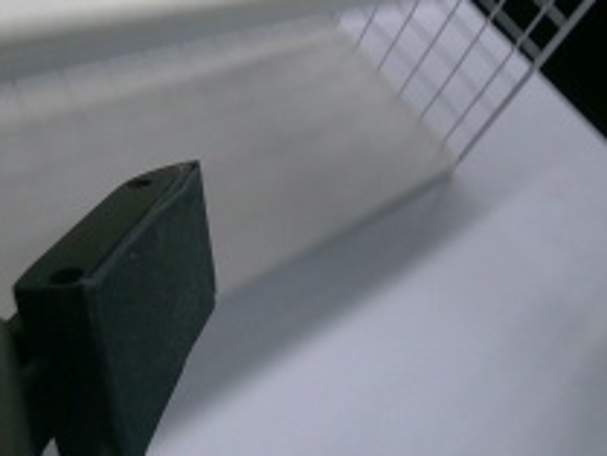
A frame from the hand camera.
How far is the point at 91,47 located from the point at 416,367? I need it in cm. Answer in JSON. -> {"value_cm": 27.1}
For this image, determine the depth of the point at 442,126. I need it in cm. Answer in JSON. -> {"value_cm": 48.8}
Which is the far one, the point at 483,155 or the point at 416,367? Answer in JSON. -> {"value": "point at 483,155"}
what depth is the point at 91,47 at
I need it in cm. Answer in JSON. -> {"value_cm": 13.6}
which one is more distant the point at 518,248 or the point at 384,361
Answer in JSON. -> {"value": "point at 518,248"}
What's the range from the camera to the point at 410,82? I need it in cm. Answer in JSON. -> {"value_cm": 50.4}
